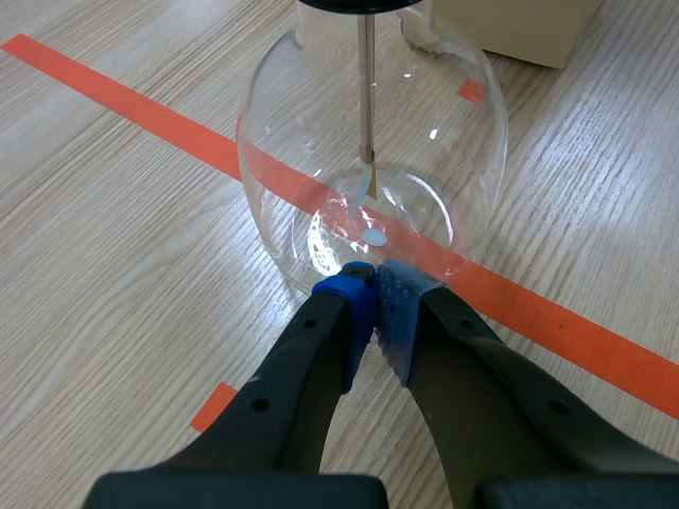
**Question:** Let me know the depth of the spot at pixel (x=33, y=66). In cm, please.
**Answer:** Estimated at 29.1 cm.

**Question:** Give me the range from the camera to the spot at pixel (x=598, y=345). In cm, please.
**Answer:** Somewhere near 16.2 cm.

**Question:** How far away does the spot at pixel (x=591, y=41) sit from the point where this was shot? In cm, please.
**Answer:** Somewhere near 24.7 cm.

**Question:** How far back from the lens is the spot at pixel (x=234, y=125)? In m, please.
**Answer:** 0.242 m or so.

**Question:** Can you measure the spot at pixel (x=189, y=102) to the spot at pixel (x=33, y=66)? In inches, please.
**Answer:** approx 5.3 in

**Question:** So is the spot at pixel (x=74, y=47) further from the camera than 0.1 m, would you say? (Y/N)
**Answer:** Y

